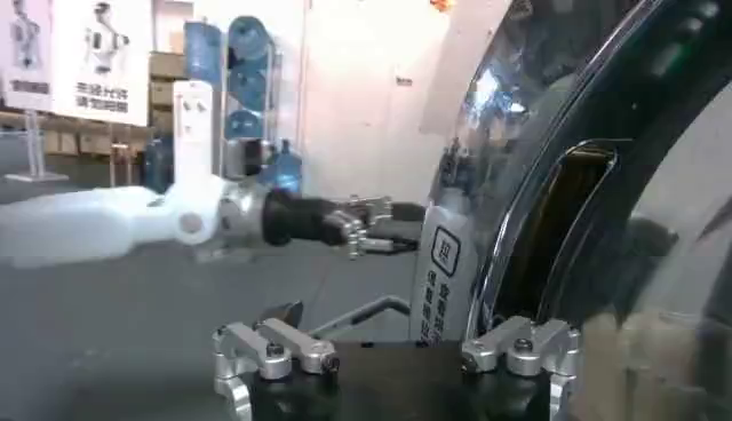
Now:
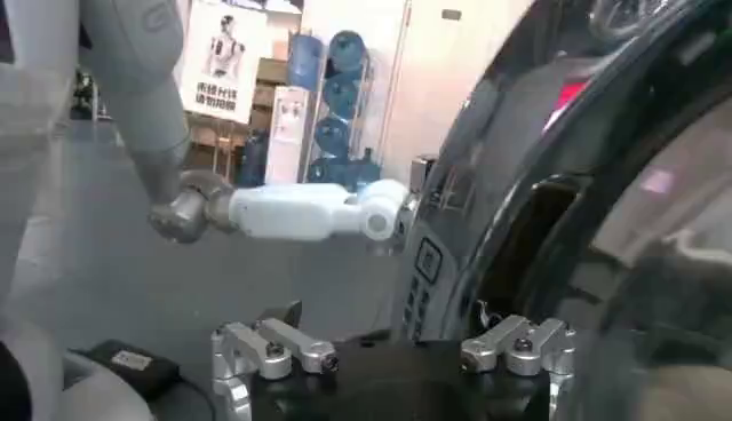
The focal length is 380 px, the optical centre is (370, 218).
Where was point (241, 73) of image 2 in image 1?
[129, 69]
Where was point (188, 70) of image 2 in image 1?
[61, 69]
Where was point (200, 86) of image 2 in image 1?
[80, 87]
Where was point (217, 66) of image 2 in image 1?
[98, 63]
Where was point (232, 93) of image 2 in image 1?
[122, 92]
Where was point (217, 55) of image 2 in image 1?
[96, 49]
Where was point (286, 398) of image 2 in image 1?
on the gripper
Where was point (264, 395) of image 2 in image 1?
on the gripper
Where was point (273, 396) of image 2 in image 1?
on the gripper
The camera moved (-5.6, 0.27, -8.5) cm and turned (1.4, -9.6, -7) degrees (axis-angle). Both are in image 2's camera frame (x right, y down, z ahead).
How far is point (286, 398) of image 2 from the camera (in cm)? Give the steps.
Match in image 1: it moves with the camera, so can't triangulate
Estimated depth ~ 12.5 cm
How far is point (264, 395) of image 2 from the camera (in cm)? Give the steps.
Match in image 1: it moves with the camera, so can't triangulate
Estimated depth ~ 12.6 cm
